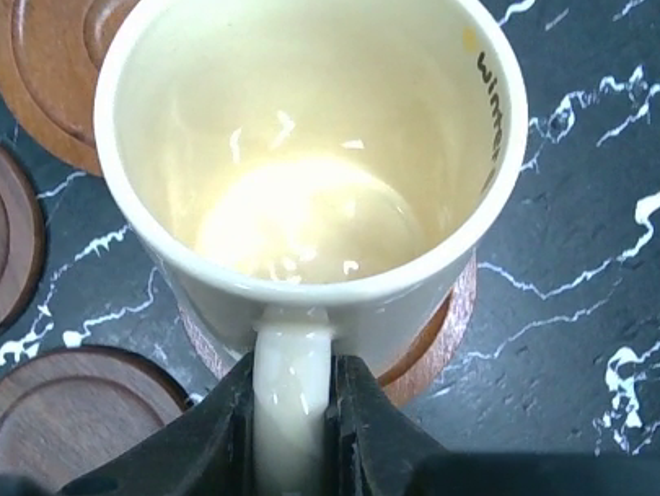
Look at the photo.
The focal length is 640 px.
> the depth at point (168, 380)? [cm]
23.8 cm
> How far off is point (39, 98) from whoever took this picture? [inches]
9.2 in
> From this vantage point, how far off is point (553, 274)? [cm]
24.5 cm
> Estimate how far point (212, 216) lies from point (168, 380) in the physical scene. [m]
0.099 m
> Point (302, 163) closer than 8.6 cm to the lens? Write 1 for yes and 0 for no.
0
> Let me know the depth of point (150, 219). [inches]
4.4 in
